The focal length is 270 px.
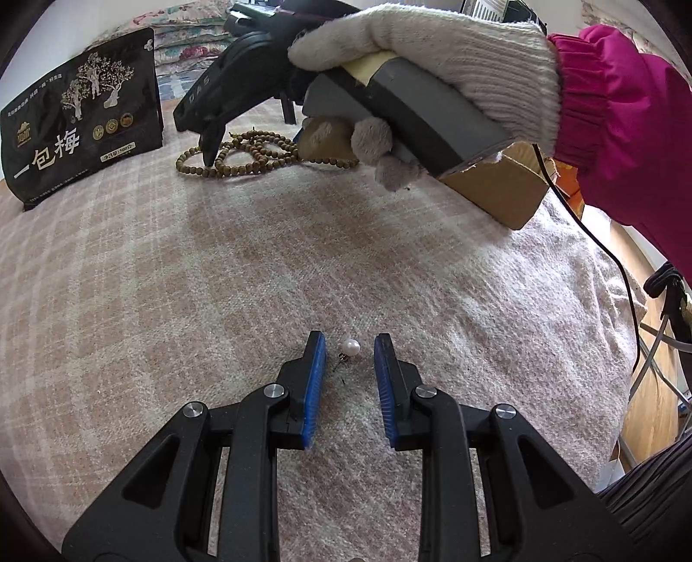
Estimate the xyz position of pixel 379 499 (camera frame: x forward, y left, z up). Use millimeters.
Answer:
(82, -14, -96)

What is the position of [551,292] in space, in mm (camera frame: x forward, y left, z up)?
(181, -178, -18)

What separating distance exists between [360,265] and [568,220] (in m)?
0.365

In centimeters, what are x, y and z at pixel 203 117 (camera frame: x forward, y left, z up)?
(13.6, 9.5, 10.3)

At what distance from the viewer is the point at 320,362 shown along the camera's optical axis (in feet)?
0.305

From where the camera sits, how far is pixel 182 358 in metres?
0.105

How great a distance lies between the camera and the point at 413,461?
3.72 inches

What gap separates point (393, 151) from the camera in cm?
11.3

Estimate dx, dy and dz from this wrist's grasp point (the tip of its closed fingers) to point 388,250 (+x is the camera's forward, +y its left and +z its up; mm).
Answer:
(43, -28, 49)

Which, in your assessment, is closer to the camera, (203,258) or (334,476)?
(334,476)

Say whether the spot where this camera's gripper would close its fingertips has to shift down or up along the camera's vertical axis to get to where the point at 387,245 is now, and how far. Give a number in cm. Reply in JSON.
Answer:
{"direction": "up", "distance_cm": 5.3}

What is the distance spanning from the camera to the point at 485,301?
0.161 meters

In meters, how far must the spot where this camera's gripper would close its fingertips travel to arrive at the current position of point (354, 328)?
0.008

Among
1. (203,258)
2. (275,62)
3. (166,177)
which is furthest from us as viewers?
(166,177)

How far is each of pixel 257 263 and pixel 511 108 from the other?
145mm

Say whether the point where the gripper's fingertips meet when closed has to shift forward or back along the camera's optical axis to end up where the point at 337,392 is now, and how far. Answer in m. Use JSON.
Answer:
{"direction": "back", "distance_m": 0.019}

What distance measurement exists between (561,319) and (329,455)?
0.201 meters

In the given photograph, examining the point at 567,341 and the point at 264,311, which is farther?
the point at 567,341

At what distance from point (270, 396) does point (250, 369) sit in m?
0.048

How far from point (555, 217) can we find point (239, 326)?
0.409 m

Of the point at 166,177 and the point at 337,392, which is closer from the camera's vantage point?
the point at 337,392

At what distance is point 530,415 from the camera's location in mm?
113

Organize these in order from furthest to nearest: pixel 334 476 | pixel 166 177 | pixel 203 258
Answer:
pixel 166 177 > pixel 203 258 > pixel 334 476

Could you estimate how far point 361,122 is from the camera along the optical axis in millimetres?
111

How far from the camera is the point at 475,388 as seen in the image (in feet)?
0.397

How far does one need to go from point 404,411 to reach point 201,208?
0.590 feet

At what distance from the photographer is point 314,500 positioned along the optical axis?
7.9 cm
